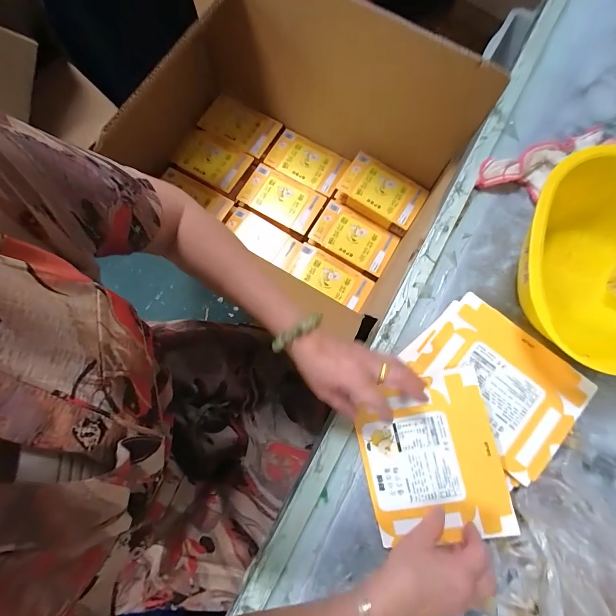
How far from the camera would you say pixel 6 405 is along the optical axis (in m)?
0.171

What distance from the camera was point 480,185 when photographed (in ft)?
1.453

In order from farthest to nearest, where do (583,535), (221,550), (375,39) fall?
(375,39) → (221,550) → (583,535)

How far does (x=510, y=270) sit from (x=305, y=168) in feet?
1.580

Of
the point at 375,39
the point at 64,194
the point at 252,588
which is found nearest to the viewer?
the point at 64,194

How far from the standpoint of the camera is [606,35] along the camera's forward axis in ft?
1.658

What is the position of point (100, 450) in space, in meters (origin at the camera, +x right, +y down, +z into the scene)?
(-0.125, 0.086, 0.200)

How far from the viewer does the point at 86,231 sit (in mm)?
236

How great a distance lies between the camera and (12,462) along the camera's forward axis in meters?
0.170

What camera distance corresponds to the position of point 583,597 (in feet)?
0.951

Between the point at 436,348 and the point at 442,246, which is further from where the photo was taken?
the point at 442,246

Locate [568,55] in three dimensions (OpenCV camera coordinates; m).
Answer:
(0.396, -0.385, 0.503)

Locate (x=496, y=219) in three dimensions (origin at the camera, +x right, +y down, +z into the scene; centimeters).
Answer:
(25.1, -11.8, 44.0)

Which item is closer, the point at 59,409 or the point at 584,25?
the point at 59,409

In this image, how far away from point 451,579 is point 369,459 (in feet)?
0.392

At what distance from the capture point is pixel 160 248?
334 mm

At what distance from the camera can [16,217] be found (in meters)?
0.193

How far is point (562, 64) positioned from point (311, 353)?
59.3cm

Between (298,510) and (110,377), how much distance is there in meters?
0.263

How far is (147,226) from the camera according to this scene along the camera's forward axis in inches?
11.00

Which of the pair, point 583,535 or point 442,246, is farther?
point 442,246

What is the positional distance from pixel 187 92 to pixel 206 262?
70.7 centimetres

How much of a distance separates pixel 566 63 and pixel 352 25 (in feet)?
1.075
